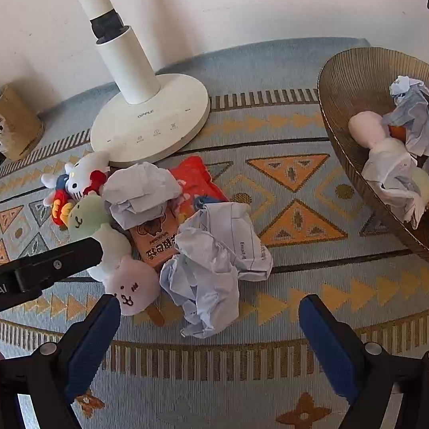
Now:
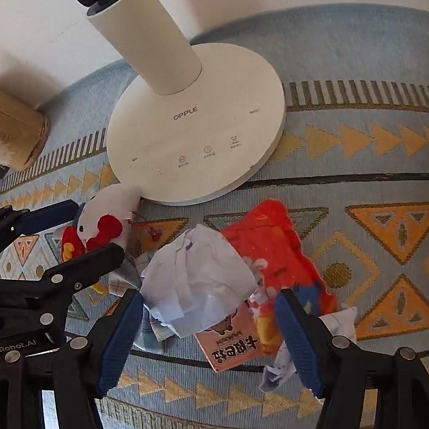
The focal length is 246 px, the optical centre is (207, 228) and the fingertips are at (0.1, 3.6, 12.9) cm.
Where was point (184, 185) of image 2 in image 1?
[139, 152]
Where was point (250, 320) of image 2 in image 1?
[174, 222]
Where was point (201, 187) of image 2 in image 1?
[149, 152]
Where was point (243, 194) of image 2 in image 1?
[177, 158]
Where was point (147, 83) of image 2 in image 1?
[124, 96]
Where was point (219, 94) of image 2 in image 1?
[168, 102]
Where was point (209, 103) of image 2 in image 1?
[161, 107]
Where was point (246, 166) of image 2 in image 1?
[178, 138]
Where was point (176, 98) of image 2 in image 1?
[140, 106]
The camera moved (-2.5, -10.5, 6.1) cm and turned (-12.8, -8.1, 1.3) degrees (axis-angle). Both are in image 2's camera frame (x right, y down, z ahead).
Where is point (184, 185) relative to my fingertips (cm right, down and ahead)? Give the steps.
In image 1: (139, 152)
Lens distortion: too large to triangulate
Estimated depth: about 16.9 cm
Right of the camera = (x - centre x) * depth / focal length = (184 - 207) * 16.9 / 246 = -1.6 cm
Down from the camera = (y - centre y) * depth / focal length = (185 - 228) * 16.9 / 246 = -3.0 cm
Offset = (right, down, depth) - fingertips = (-1.6, -3.0, 16.9) - (0.1, 3.6, 12.9) = (-1.7, -6.6, 4.0) cm
If I closed now, would that point be between the fingertips? no
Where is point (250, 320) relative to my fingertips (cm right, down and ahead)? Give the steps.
In image 1: (174, 222)
Lens distortion: small
Corrected for the turn = (174, 222) rotated by (12.8, 8.1, -1.3) degrees = (208, 166)
Parallax in y = 166 - 320 = -154 px
Pixels from centre = 166 - 228 = -62 px
Depth = (focal length * move down - pixels from centre * move ahead) / parallax = (246 * (-10.5) - (-62) * 6.1) / (-154) = (-2583 - (-378.2)) / (-154) = -2204.8 / (-154) = 14.3 cm
Right of the camera: about 2.7 cm
Down from the camera: about 5.7 cm
Offset = (right, down, depth) - fingertips = (2.7, 5.7, 14.3) - (0.1, 3.6, 12.9) = (2.6, 2.1, 1.4) cm
If I closed now, would that point be between the fingertips? no
